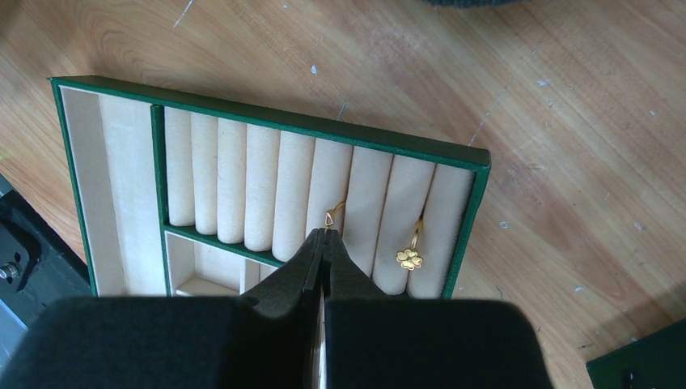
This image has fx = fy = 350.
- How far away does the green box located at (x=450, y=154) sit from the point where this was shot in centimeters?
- 12.6 cm
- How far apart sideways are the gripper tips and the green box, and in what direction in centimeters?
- right by 4.6 cm
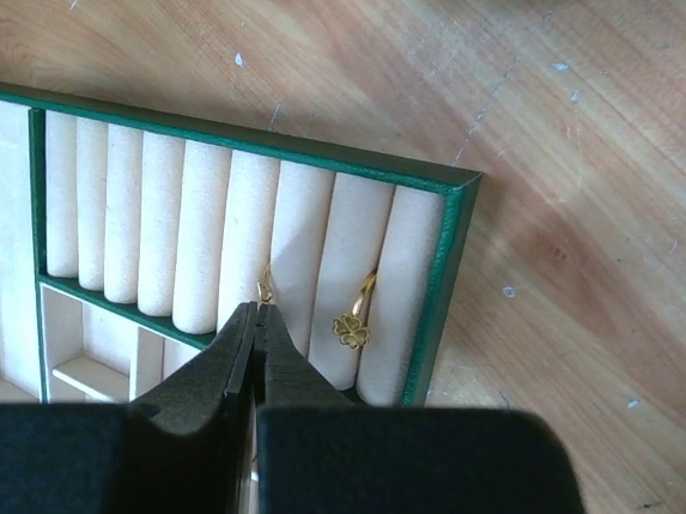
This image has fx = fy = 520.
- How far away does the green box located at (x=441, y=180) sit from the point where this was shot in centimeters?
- 11.8 cm
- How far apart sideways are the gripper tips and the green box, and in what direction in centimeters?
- right by 4.3 cm
